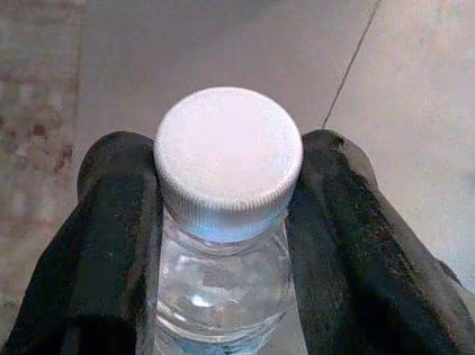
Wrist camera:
**So how far away from us is the white screw cap in this picture? Answer in a sentence.**
The depth of the white screw cap is 8.4 cm.

**5 cm of clearance, enough for the white screw cap? Answer yes or no.**
yes

